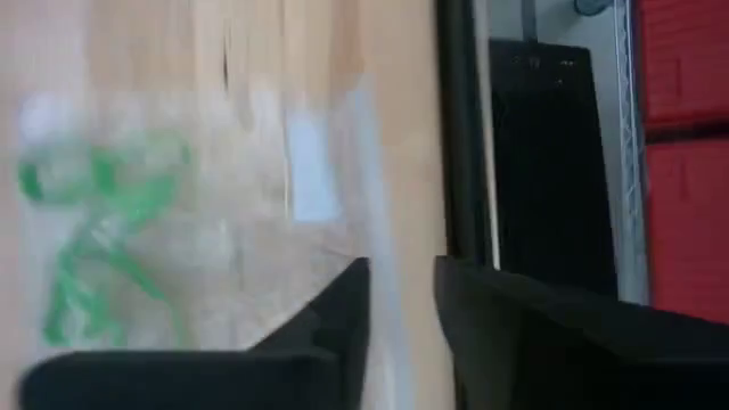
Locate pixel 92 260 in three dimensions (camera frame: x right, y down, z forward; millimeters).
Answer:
(-111, 22, 148)

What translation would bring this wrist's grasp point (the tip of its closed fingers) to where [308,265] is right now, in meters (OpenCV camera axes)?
(-0.040, 0.012, 0.080)

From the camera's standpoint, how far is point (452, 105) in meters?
0.23

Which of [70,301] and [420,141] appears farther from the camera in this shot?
[420,141]

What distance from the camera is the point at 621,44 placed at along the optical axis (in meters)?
0.92

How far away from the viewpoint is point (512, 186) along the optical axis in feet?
1.49

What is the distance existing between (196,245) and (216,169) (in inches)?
1.42

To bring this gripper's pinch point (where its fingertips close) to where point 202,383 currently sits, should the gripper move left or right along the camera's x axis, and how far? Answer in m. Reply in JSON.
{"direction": "left", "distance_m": 0.027}

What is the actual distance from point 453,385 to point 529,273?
0.926ft

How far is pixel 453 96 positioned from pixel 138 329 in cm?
20.7

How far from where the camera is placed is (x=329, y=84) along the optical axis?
0.20 meters

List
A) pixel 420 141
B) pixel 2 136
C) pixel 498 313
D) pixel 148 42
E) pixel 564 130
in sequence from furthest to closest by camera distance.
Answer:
pixel 564 130
pixel 420 141
pixel 148 42
pixel 2 136
pixel 498 313

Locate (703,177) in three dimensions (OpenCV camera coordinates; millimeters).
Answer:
(733, -64, 794)

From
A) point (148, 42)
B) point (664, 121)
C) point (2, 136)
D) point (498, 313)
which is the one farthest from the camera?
point (664, 121)

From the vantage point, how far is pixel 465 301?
0.246ft

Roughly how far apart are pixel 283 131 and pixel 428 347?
15.0cm

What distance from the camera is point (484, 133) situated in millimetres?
230

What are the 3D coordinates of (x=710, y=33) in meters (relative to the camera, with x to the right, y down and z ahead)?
(0.760, -0.382, 0.810)

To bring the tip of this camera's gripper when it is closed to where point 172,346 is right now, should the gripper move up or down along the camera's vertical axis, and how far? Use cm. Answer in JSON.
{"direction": "down", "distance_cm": 4.3}

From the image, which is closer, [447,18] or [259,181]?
[259,181]

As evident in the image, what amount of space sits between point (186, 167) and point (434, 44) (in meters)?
0.17

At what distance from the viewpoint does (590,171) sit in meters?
0.53

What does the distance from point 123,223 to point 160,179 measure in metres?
0.02

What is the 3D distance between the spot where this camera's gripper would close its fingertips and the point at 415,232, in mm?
113

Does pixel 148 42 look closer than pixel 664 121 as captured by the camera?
Yes

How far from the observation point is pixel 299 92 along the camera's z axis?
191mm

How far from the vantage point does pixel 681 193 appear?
0.81 meters
